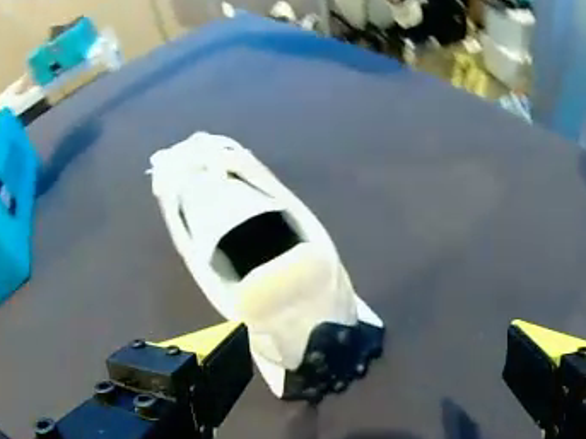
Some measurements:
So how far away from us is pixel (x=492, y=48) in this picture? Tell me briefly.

170.9 centimetres.

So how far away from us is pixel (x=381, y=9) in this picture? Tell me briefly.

178.6 centimetres.

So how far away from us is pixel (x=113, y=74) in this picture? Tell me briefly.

85.1 centimetres.

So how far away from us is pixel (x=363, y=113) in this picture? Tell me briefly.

45.2 centimetres.

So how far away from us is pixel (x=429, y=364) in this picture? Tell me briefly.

22.8 centimetres.

